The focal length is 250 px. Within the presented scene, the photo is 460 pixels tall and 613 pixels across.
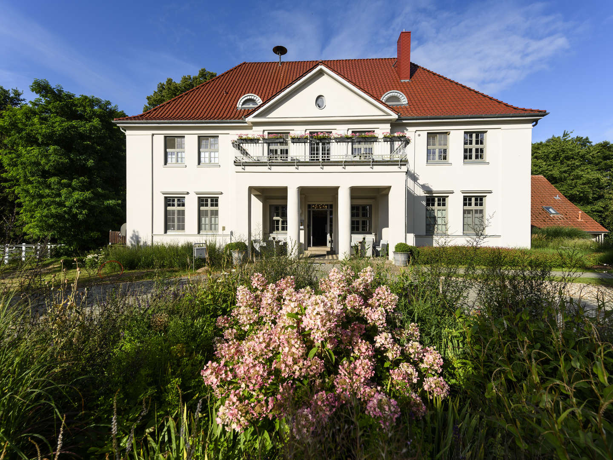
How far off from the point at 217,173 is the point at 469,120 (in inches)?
560

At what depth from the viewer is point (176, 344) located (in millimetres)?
2803

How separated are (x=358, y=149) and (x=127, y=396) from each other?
45.0ft

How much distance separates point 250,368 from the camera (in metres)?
1.88

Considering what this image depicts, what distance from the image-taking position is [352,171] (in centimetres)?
1174

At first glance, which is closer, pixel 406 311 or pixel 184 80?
pixel 406 311

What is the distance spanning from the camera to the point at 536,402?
5.52 ft

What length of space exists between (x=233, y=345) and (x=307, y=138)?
37.8ft

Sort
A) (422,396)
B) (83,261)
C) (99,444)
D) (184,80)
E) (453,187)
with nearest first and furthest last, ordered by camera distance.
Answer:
1. (99,444)
2. (422,396)
3. (83,261)
4. (453,187)
5. (184,80)

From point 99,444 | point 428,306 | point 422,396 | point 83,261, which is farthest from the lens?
point 83,261

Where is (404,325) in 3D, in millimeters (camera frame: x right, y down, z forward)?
(1190, 1164, 3049)

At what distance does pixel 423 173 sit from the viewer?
1381 centimetres

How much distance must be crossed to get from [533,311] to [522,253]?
843cm

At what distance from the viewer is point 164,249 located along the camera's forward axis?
1149 centimetres

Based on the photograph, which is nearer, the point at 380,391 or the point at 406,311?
the point at 380,391

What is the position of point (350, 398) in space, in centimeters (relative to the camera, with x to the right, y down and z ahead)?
(30, 115, 171)

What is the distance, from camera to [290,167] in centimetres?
1186

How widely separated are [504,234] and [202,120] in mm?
17624

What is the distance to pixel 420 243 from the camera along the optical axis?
45.1ft

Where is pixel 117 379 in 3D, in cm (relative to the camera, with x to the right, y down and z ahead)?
(-163, 129, 216)

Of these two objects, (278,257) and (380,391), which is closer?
(380,391)

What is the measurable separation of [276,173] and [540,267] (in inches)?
393

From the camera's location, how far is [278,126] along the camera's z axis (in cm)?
1385
